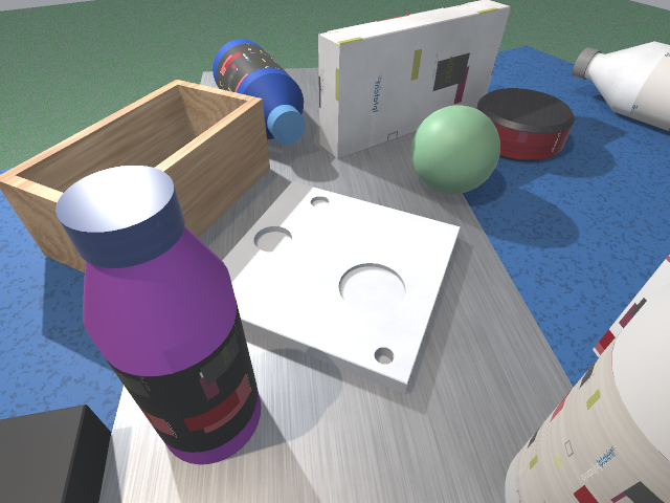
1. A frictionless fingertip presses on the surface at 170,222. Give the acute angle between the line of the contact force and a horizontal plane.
Roughly 0°.
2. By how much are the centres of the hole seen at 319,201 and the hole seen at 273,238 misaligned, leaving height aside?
Roughly 5 centimeters.
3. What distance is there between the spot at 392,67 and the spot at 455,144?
Roughly 10 centimeters.
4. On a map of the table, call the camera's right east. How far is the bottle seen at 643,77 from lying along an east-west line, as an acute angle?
Roughly 49°.
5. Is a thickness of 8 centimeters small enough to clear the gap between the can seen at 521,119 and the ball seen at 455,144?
No.
